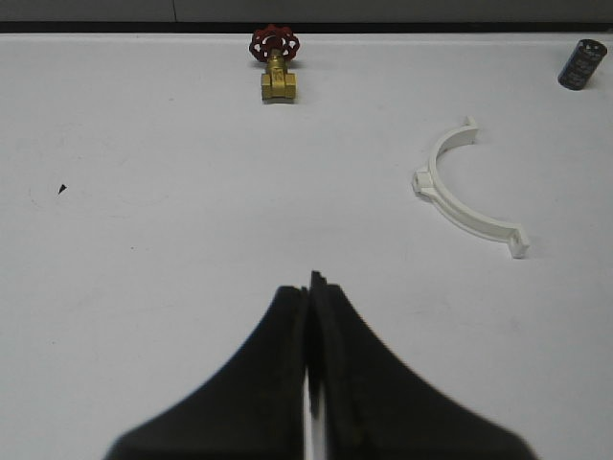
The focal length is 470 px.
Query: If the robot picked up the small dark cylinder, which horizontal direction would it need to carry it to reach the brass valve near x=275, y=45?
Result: Left
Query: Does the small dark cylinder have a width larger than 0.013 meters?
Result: Yep
